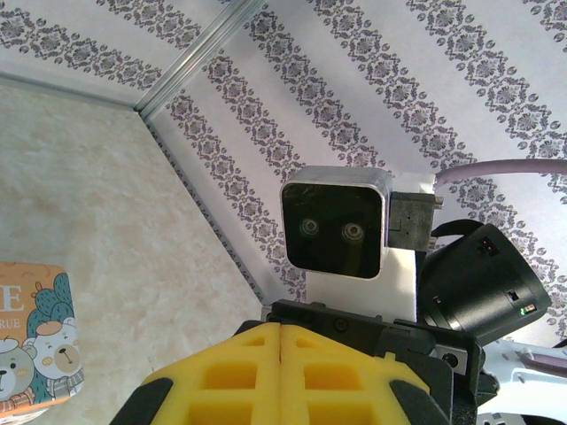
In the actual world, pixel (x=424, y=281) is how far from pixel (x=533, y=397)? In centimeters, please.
19.3 cm
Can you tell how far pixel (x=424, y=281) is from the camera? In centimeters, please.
20.8 cm
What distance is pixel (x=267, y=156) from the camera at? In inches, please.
30.9 in
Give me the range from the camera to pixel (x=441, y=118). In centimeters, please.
65.8 cm
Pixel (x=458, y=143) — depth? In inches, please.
25.7 in
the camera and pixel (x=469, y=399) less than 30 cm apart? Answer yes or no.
yes
